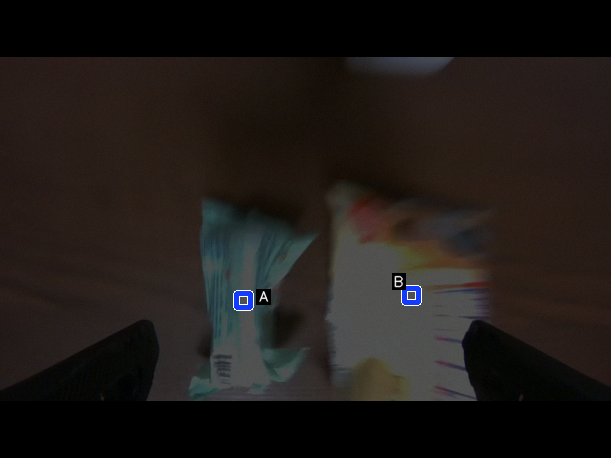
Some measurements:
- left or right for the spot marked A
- Left
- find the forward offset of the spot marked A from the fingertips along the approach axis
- Roughly 2.9 in
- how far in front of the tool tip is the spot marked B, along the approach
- Roughly 3.2 in
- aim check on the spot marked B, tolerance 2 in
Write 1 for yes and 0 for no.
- 0
